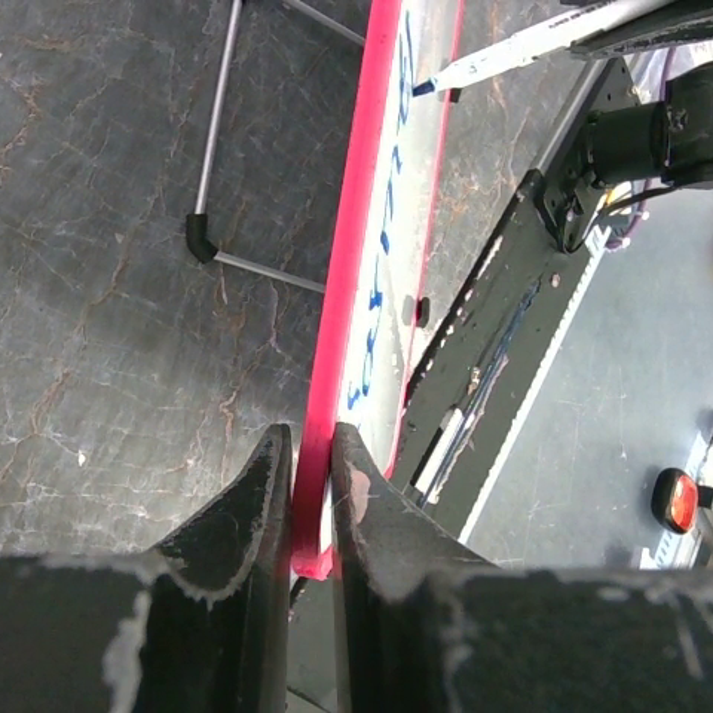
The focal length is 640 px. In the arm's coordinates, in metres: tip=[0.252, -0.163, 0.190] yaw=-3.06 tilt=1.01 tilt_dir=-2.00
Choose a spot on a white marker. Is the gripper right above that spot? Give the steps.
White marker: pixel (551, 36)
Where the gripper would land: (67, 384)
Gap right in the picture ≈ 0.088 m
Gap up in the picture ≈ 0.113 m
Picture right, in the arm's axes = (cos(yaw), sin(yaw)) = (cos(-3.06), sin(-3.06)) = (-0.997, -0.082)
Picture up, in the arm's axes = (-sin(yaw), cos(yaw)) = (0.082, -0.997)
Move = gap right · picture right + gap up · picture up = 0.088 · (-0.997, -0.082) + 0.113 · (0.082, -0.997) = (-0.078, -0.120) m
Target = tip + move = (0.252, -0.163) + (-0.078, -0.120) = (0.174, -0.283) m
Length of the move = √((-0.078)² + (-0.120)²) = 0.143 m
Lined up (within 0.02 m)? 0.143 ≥ 0.02, so no
